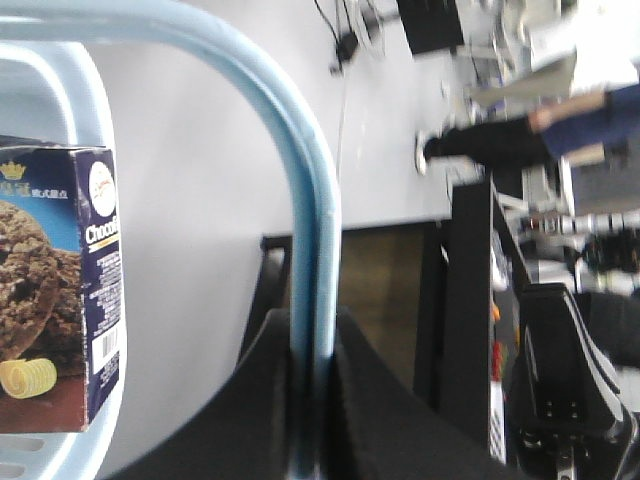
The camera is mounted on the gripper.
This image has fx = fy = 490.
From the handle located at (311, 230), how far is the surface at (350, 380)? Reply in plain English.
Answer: 0.029 metres
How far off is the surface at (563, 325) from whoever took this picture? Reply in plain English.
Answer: It's roughly 0.314 metres from the lens.
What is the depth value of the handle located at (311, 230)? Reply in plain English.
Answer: Its depth is about 0.096 metres.
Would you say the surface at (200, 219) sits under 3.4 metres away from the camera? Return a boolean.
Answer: true
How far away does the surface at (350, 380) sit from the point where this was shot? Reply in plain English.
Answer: It's 0.082 metres away.
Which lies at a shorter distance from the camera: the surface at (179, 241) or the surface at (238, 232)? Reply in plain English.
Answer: The surface at (179, 241) is closer.
